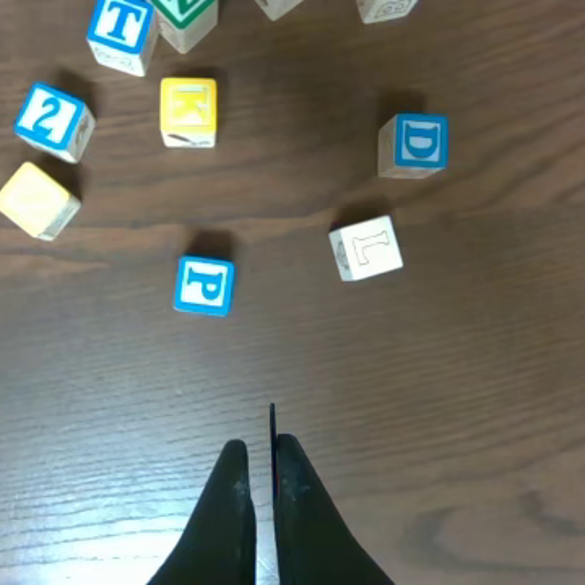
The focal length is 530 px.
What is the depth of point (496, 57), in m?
0.34
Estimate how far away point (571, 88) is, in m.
0.34
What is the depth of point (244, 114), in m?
0.32
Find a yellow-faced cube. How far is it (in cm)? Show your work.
Position in the image: (186, 96)
Endpoints: (189, 78), (189, 147)
Size in the image = 147 - 78 = 69 px
Physical size ≈ 3.7 cm
Distance = focal length × physical size / size in the image = 530 × 3.7 / 69 = 28.4 cm
